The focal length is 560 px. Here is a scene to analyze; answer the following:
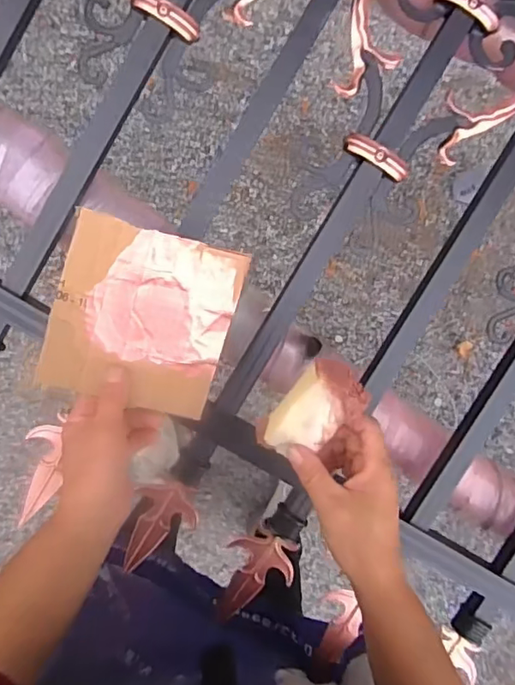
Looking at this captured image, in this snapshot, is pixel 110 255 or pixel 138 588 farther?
pixel 138 588

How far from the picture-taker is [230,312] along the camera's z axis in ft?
1.630

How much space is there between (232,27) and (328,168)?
0.365m

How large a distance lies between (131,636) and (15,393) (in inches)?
28.95

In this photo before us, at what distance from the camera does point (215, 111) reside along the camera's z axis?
119.2 cm

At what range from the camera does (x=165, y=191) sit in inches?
46.73

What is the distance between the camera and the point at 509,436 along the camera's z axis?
138.5 cm

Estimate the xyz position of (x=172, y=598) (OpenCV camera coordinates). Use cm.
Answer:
(-10.3, 30.8, 67.8)

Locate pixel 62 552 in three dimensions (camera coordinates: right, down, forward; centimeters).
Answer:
(-14.7, 15.8, 41.7)

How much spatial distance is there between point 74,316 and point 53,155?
0.247 metres

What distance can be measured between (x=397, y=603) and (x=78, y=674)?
1.013 feet

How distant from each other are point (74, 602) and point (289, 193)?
3.293ft

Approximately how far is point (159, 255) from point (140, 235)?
0.024 m

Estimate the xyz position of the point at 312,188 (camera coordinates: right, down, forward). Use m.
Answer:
(0.121, -0.345, 1.239)

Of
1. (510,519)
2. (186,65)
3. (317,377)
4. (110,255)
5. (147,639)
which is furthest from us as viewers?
(186,65)

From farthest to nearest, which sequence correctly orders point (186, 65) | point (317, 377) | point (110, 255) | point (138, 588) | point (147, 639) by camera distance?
point (186, 65)
point (138, 588)
point (147, 639)
point (110, 255)
point (317, 377)

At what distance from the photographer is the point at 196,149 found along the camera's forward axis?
1193 millimetres

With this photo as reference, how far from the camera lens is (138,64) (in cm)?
56.5

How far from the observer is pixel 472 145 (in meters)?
1.252

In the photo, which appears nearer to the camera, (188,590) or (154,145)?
(188,590)

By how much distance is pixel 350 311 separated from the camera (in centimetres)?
128.5

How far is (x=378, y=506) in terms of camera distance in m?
0.427

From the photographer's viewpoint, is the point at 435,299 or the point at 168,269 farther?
the point at 435,299
